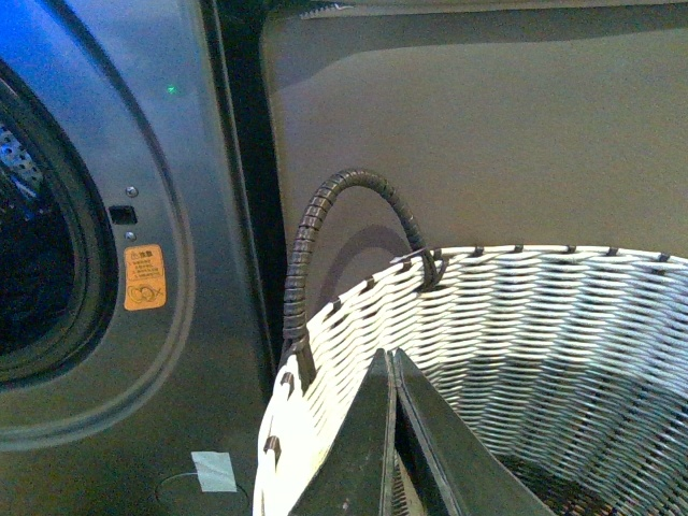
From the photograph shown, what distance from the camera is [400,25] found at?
279mm

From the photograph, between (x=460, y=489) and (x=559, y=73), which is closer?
(x=460, y=489)

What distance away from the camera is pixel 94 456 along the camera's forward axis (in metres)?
0.470

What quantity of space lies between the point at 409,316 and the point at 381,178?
113 mm

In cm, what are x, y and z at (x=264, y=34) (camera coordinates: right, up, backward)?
(-5.3, 15.2, -28.2)

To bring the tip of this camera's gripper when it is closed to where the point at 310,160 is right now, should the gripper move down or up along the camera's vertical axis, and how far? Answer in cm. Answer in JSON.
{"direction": "up", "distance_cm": 9.9}

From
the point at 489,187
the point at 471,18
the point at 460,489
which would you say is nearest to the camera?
the point at 460,489

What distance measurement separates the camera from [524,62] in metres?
0.289

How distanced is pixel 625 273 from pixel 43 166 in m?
0.467

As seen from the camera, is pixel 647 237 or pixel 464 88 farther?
pixel 647 237

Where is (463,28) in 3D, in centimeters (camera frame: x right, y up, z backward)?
(7.8, 15.5, -28.0)

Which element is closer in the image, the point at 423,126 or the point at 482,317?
the point at 423,126

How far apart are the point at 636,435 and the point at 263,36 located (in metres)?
0.482

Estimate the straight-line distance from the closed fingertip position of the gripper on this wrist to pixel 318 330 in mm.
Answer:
157

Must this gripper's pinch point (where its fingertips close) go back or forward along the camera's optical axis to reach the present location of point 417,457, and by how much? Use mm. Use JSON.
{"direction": "back", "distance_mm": 28}

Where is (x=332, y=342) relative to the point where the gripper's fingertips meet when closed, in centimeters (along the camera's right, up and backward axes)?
(-1.5, -2.7, -16.9)

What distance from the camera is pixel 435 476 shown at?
0.213 ft

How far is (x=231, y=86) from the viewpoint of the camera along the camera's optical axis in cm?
29.0

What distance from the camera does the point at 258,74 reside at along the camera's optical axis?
294 mm

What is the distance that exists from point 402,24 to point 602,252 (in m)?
0.243

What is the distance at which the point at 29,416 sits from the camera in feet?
1.463

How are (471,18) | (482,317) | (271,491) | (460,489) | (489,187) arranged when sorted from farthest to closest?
(482,317), (489,187), (471,18), (271,491), (460,489)

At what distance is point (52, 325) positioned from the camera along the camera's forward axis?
391 mm

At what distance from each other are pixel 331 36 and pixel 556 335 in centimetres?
31.6

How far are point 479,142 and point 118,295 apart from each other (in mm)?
319

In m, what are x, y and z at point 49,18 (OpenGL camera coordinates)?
(-0.177, 0.147, -0.256)

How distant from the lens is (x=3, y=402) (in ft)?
1.426
